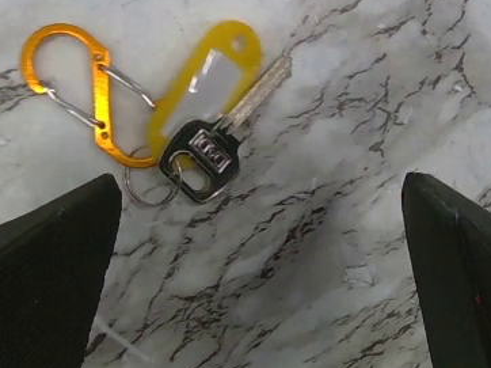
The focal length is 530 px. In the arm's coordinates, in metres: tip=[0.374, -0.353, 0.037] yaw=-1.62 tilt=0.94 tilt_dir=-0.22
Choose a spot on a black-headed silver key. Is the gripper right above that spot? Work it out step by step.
Black-headed silver key: pixel (204, 155)
Spot straight below the gripper: (249, 181)
Error right in the picture ≈ -0.014 m
Error up in the picture ≈ 0.008 m
Picture right, in the arm's axes = (cos(yaw), sin(yaw)) = (cos(-1.62), sin(-1.62)) = (-0.049, -0.999)
Picture up, in the arm's axes = (-sin(yaw), cos(yaw)) = (0.999, -0.049)
Move = error right × picture right + error up × picture up = -0.014 × (-0.049, -0.999) + 0.008 × (0.999, -0.049) = (0.009, 0.014) m
Goal = tip + move = (0.374, -0.353) + (0.009, 0.014) = (0.383, -0.339) m
Length of the move = √(0.009² + 0.014²) = 0.017 m
Lined up (within 0.02 m)? 0.017 < 0.02, so yes
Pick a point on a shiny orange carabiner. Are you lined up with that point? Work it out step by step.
Shiny orange carabiner: pixel (71, 88)
Spot straight below the gripper: (249, 181)
Error right in the picture ≈ -0.053 m
Error up in the picture ≈ 0.027 m
Picture right, in the arm's axes = (cos(yaw), sin(yaw)) = (cos(-1.62), sin(-1.62)) = (-0.049, -0.999)
Picture up, in the arm's axes = (-sin(yaw), cos(yaw)) = (0.999, -0.049)
Move = error right × picture right + error up × picture up = -0.053 × (-0.049, -0.999) + 0.027 × (0.999, -0.049) = (0.030, 0.052) m
Goal = tip + move = (0.374, -0.353) + (0.030, 0.052) = (0.404, -0.301) m
Length of the move = √(0.030² + 0.052²) = 0.060 m
Lined up (within 0.02 m)? 0.060 ≥ 0.02, so no
